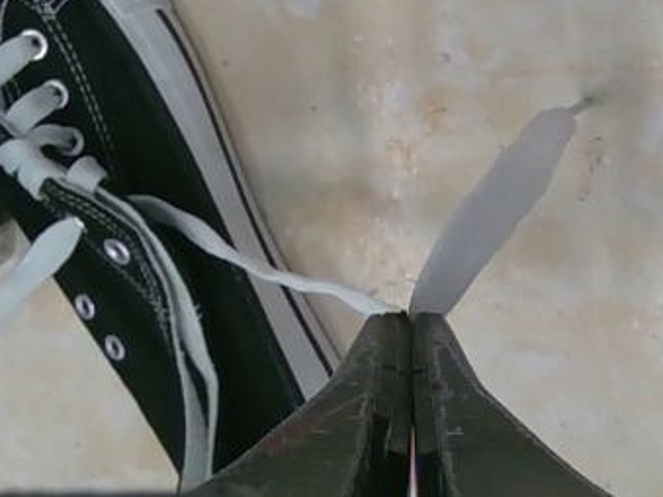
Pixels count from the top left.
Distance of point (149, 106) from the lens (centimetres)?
26.5
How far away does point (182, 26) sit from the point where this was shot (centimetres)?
28.4
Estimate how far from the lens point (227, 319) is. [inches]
10.7
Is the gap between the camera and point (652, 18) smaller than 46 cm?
Yep.
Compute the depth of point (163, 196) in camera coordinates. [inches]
10.6
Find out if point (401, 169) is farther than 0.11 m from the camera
Yep.
